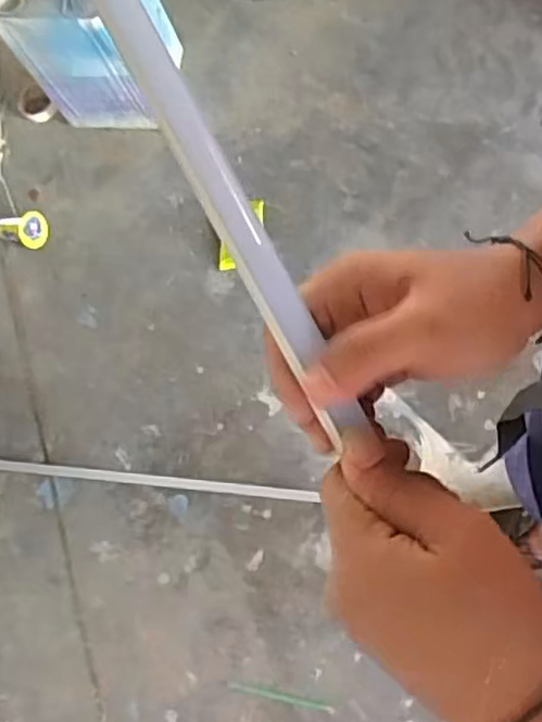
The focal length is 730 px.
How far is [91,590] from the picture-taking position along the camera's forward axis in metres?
1.360

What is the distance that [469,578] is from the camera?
26.1cm

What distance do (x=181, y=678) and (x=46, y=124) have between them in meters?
1.158

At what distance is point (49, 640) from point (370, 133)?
112.2 cm

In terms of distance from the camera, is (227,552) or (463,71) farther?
(463,71)

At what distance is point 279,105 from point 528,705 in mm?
1490

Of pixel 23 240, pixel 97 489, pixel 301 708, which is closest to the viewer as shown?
pixel 301 708

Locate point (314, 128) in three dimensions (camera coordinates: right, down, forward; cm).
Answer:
(9.4, -48.2, 147.8)

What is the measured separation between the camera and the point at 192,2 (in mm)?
1684

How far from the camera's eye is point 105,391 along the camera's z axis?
1.450 meters

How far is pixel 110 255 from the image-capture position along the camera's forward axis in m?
1.545

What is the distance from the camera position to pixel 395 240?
146.5cm

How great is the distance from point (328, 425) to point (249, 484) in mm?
1071

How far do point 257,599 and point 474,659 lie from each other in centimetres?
109.5

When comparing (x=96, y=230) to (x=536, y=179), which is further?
(x=96, y=230)

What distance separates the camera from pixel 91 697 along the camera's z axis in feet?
4.327

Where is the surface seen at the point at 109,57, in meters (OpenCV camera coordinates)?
(-0.309, -0.599, 1.445)

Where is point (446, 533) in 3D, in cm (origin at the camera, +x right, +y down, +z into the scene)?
(6.6, 6.3, 26.9)

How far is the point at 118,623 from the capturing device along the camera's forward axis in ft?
4.379

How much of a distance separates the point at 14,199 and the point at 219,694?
1.061 meters

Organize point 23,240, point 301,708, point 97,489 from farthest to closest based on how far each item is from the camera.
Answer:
point 23,240 → point 97,489 → point 301,708

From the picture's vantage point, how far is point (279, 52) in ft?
5.145

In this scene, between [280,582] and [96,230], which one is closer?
[280,582]
